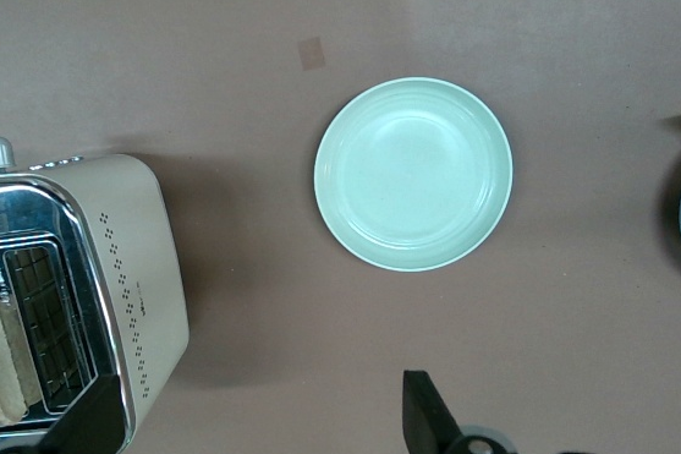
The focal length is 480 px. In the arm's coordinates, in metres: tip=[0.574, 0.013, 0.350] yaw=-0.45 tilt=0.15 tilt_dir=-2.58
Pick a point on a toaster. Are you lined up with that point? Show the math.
Toaster: pixel (133, 283)
Spot straight below the gripper: (313, 188)
Offset right in the picture ≈ -0.150 m
Offset up in the picture ≈ -0.058 m
Picture right, in the arm's axes = (cos(yaw), sin(yaw)) = (cos(-0.45), sin(-0.45)) = (0.900, -0.435)
Picture up, in the arm's axes = (-sin(yaw), cos(yaw)) = (0.435, 0.900)
Move = offset right · picture right + offset up · picture up = -0.150 · (0.900, -0.435) + (-0.058) · (0.435, 0.900) = (-0.160, 0.013) m
Goal = tip + move = (0.574, 0.013) + (-0.160, 0.013) = (0.414, 0.026) m
Length of the move = √((-0.160)² + 0.013²) = 0.161 m
Lined up (within 0.02 m)? 0.161 ≥ 0.02, so no
